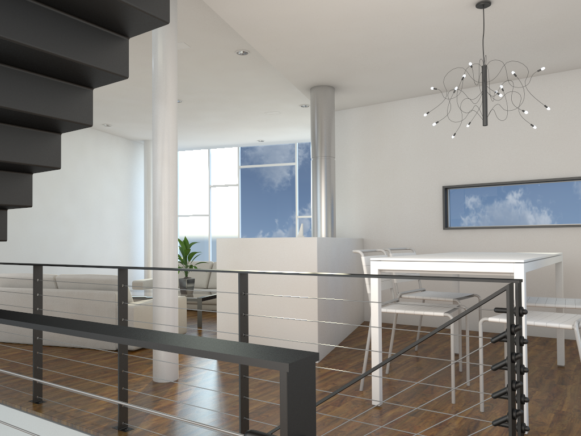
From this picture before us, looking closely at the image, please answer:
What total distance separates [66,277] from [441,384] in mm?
2946

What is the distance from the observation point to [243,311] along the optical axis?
183 cm

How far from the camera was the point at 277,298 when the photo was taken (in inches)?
137

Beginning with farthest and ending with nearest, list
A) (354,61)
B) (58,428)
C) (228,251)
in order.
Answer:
(354,61)
(228,251)
(58,428)

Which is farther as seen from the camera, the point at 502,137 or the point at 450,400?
the point at 502,137

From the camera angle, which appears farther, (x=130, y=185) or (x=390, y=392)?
(x=130, y=185)

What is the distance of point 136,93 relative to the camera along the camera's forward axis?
17.5 feet

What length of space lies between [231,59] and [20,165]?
2.56m

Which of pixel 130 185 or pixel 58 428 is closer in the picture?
pixel 58 428

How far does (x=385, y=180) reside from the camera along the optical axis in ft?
16.5

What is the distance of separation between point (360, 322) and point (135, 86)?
3.27 meters

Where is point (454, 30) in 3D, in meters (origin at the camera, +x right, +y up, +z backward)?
(1.09, 1.32, -3.33)

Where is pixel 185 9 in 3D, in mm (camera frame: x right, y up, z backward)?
(-718, 1512, -3431)

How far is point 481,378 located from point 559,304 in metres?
0.83

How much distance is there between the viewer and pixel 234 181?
8.45 metres

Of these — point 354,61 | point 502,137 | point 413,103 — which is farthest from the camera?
point 413,103

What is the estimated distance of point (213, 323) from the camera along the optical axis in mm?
5033

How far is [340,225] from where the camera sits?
5.30 meters

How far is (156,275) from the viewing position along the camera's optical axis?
2.95 m

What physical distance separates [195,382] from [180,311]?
149cm

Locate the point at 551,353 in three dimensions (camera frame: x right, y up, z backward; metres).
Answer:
(1.86, -0.87, -3.58)

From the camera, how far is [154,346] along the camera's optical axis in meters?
0.52

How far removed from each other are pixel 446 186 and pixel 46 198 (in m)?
4.68
